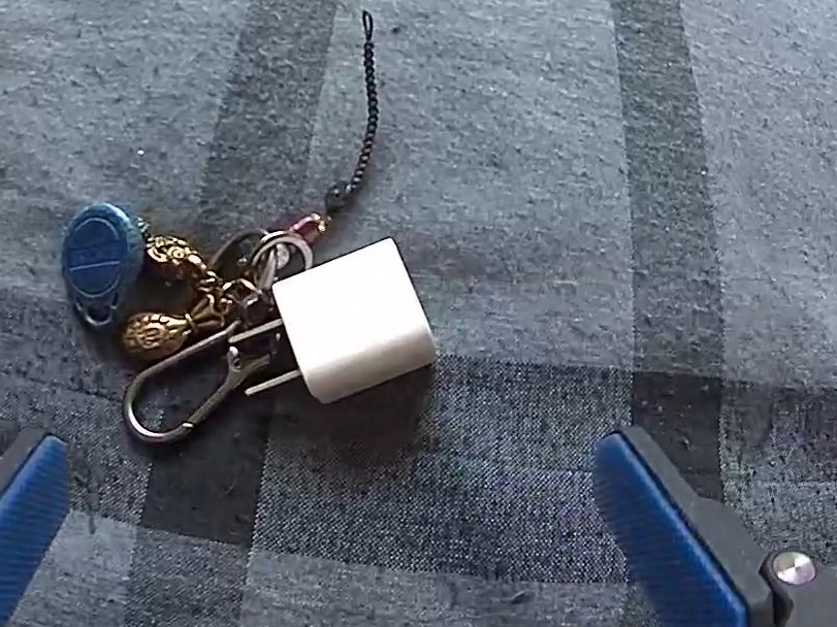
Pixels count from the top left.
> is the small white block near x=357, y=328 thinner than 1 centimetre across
No
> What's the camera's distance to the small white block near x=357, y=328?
Around 13.4 centimetres
